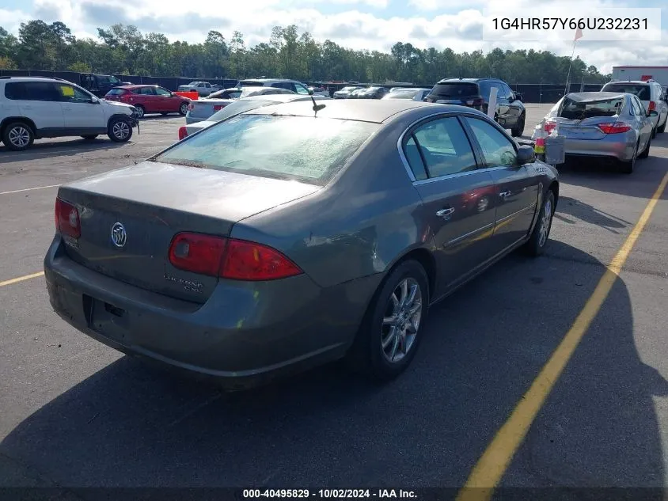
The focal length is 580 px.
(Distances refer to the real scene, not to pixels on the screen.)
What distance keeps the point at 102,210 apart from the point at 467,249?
2456 millimetres

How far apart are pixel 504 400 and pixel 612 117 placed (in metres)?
9.35

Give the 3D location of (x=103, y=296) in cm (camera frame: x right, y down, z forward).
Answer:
(-118, 24, 300)

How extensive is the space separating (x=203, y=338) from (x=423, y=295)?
159 cm

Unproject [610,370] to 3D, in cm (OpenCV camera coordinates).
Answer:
(176, 77, 373)

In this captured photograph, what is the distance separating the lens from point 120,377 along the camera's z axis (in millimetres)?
3558

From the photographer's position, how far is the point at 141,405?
3269 millimetres

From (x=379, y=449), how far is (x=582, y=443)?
41.1 inches

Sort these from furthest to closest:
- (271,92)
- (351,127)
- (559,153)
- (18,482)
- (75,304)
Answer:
(271,92), (559,153), (351,127), (75,304), (18,482)

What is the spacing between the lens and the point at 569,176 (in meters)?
11.4

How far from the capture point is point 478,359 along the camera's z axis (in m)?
3.88

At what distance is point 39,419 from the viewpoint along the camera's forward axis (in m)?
3.12

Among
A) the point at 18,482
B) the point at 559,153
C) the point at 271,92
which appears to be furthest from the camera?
the point at 271,92

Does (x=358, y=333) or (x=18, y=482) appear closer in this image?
(x=18, y=482)

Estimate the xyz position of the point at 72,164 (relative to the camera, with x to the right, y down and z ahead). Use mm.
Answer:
(-5670, -1870, 12668)

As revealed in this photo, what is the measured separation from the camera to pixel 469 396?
343 centimetres

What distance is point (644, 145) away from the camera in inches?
521

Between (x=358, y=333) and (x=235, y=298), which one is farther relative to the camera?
(x=358, y=333)

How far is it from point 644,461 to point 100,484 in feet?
8.44

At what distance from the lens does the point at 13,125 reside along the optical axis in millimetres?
14510

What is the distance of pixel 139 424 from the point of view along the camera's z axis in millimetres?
3095

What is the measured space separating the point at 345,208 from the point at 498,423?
1423mm

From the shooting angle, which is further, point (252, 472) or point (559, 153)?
point (559, 153)
